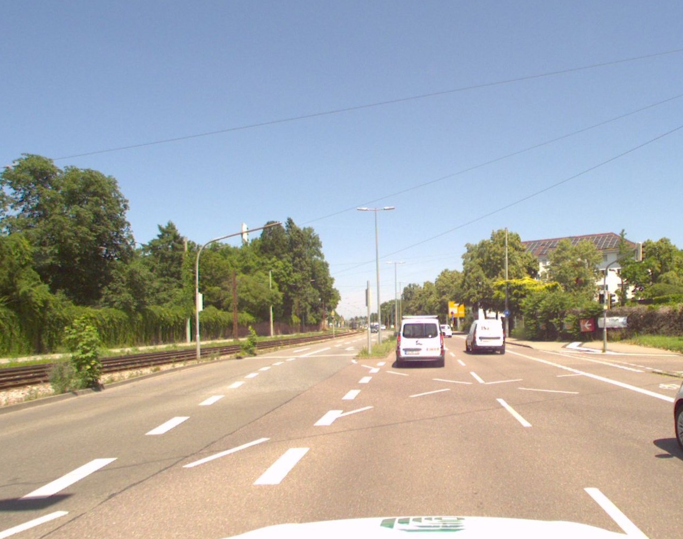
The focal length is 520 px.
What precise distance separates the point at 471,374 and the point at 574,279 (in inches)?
2612

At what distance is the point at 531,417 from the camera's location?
7.83m

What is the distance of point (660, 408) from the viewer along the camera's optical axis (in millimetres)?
8190

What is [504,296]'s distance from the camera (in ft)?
167

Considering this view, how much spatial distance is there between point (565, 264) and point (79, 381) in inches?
2861

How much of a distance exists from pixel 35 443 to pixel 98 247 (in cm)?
4099

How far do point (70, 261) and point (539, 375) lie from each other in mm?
39123

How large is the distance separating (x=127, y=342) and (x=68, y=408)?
3351 cm

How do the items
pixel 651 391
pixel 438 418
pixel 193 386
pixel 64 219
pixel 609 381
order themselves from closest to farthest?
pixel 438 418
pixel 651 391
pixel 609 381
pixel 193 386
pixel 64 219

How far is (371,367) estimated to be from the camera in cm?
1868

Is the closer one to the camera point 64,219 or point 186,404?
point 186,404

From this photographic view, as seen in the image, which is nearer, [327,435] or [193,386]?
[327,435]

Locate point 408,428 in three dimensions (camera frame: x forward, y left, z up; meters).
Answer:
(7.32, -1.00, -2.29)

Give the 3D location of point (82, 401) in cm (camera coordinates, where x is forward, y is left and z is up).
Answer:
(1256, 576, -301)

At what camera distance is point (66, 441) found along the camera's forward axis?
306 inches

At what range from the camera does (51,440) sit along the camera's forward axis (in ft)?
25.5

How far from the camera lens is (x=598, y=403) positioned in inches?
350

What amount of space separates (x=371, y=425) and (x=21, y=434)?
17.3ft

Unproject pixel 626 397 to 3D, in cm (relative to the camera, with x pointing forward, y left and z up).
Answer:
(945, -568, -251)

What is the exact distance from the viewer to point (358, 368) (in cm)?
1801

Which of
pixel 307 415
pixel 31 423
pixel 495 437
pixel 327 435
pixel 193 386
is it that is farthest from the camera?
pixel 193 386

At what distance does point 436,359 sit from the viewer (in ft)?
56.9

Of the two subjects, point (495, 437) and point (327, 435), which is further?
point (327, 435)
